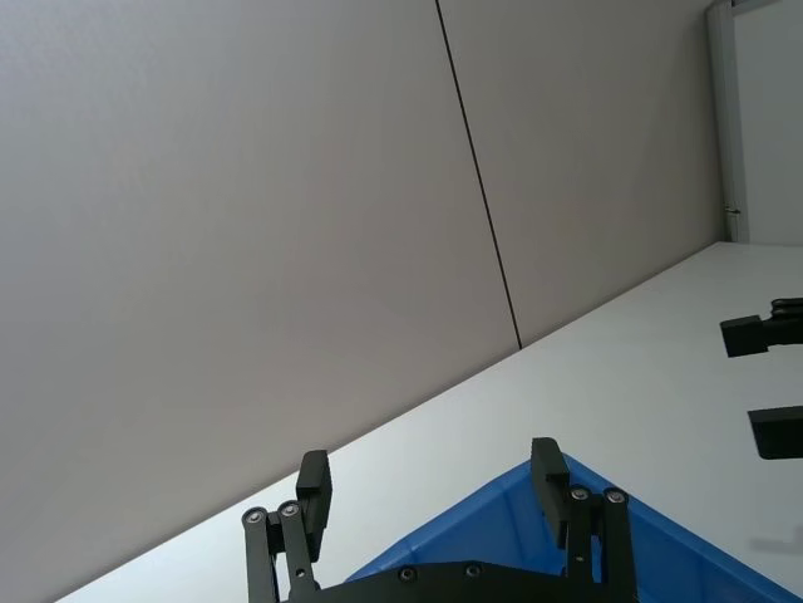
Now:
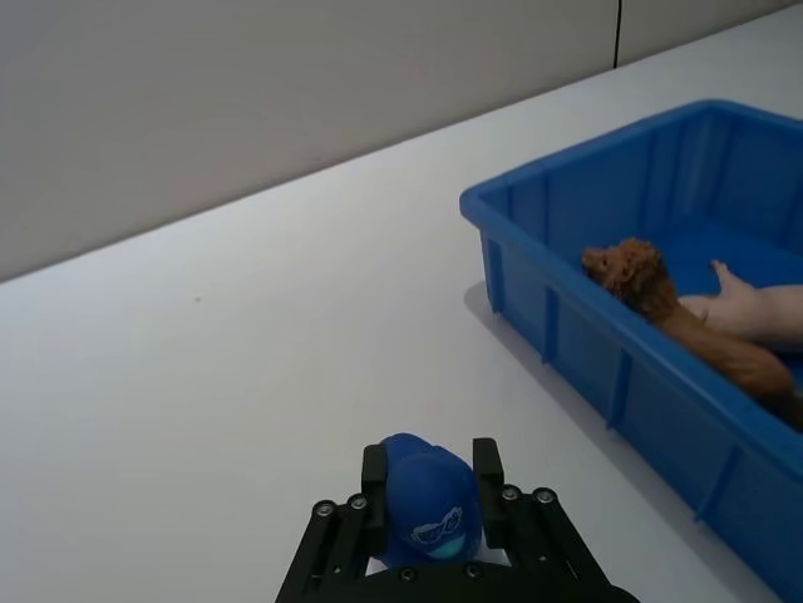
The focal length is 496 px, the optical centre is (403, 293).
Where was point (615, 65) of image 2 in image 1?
[520, 346]
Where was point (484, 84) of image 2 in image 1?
[406, 388]
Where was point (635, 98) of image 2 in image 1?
[534, 387]
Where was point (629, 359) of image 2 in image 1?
out of view
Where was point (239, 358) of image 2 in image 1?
out of view
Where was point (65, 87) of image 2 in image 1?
[31, 476]
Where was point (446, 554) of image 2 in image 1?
out of view
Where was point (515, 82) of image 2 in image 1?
[433, 379]
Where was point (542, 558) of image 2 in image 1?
on the gripper
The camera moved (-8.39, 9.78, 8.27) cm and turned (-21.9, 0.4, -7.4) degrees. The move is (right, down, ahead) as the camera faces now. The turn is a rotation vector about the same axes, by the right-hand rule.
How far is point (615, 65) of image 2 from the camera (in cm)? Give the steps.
Match in image 1: (520, 346)
Lens distortion: small
Without the rotation = (520, 346) rotated by (21.9, -0.4, 7.4) degrees = (524, 168)
Parallax in y = 168 − 65 = 103 px
Pixels from centre = 168 − 293 = -125 px
Depth = (focal length × move down − pixels from centre × move ahead) ÷ parallax = (496 × 9.78 − (-125) × 8.27) ÷ 103 = (4850.88 − (-1033.75)) ÷ 103 = 5884.63 ÷ 103 = 57.1 cm
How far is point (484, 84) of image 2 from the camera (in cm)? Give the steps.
Match in image 1: (406, 388)
Lens distortion: small
Without the rotation = (406, 388) rotated by (21.9, -0.4, 7.4) degrees = (403, 196)
Parallax in y = 196 − 84 = 112 px
Pixels from centre = 196 − 293 = -97 px
Depth = (focal length × move down − pixels from centre × move ahead) ÷ parallax = (496 × 9.78 − (-97) × 8.27) ÷ 112 = (4850.88 − (-802.19)) ÷ 112 = 5653.07 ÷ 112 = 50.5 cm
